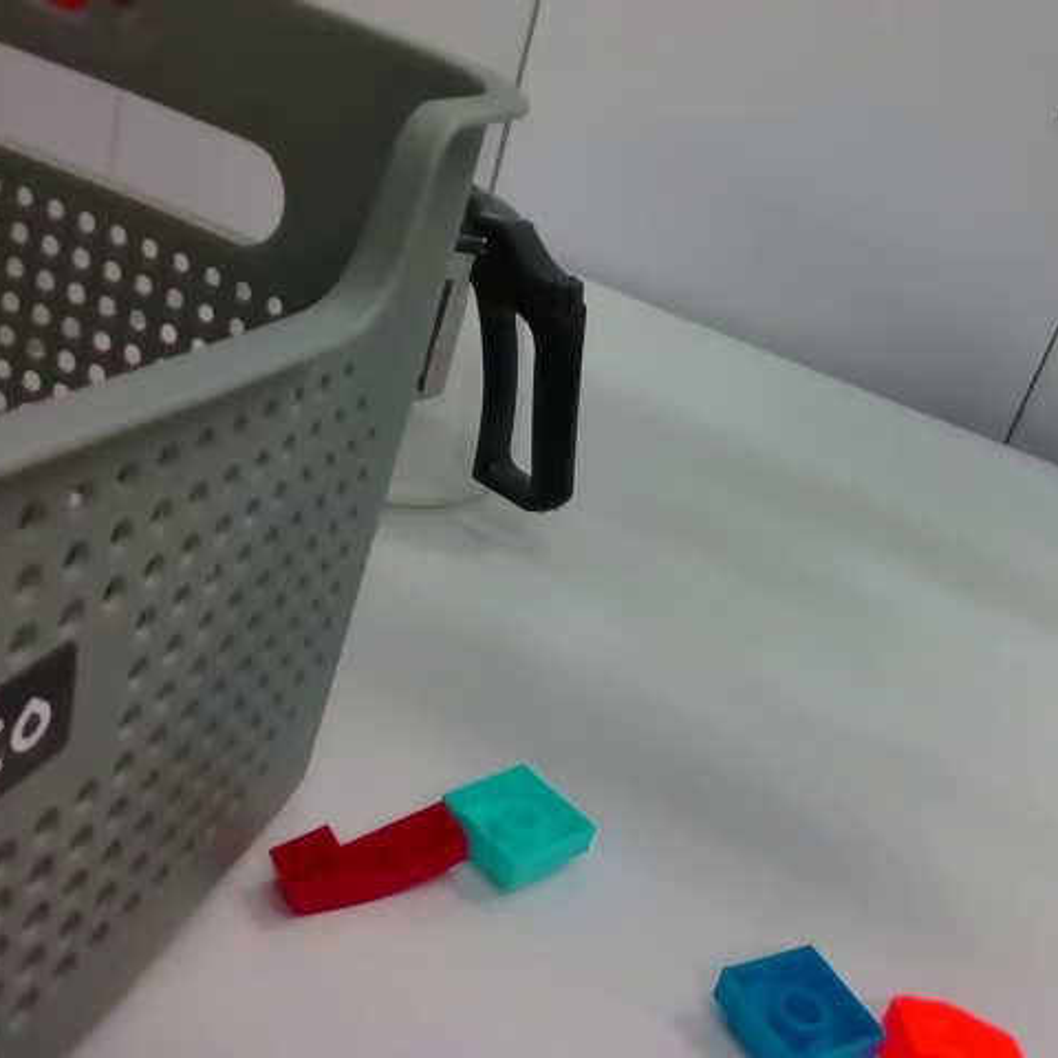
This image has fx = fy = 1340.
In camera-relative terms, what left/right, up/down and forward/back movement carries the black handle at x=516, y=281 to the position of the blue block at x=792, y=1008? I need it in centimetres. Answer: 8.4 to the right / 21.3 down / 15.2 back
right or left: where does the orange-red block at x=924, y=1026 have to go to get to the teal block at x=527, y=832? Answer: left
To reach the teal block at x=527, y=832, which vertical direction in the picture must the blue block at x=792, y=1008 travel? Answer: up
